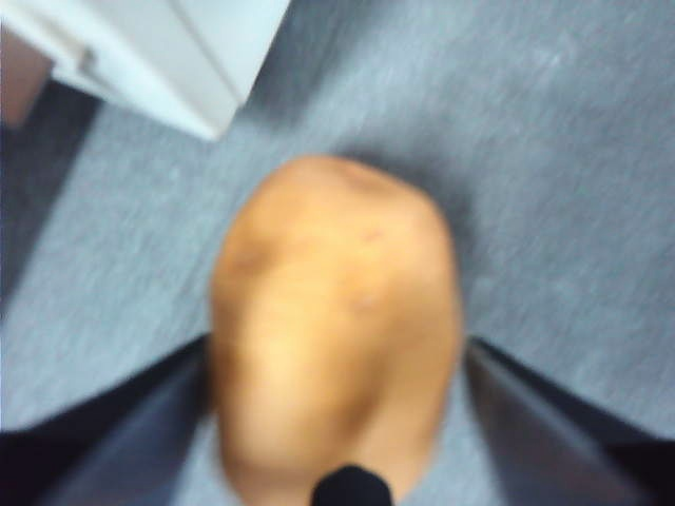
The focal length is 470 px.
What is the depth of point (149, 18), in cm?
8.2
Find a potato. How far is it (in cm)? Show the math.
Location: (335, 343)
Edge pixels: (212, 336), (461, 320)
Span in pixels = √((461 − 212)² + (336 − 320)²) = 250 px
True span ≈ 5.6 cm
Distance = focal length × true span ÷ span in pixels = 470 × 5.6 ÷ 250 = 10.5 cm
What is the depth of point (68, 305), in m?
0.157
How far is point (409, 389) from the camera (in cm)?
10.1
